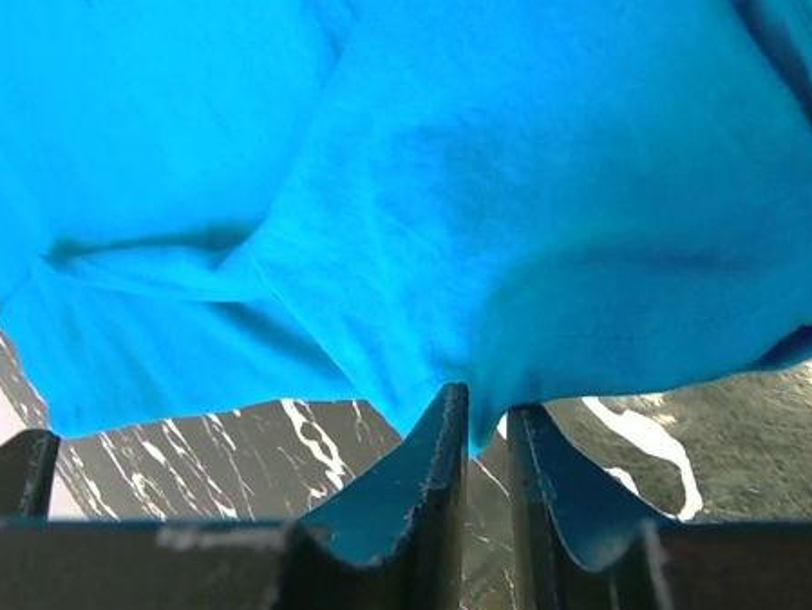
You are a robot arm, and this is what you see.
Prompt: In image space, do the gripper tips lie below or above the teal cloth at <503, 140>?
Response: below

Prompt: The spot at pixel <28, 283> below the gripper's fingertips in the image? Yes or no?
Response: no

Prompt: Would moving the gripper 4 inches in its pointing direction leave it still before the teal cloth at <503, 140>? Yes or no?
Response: no

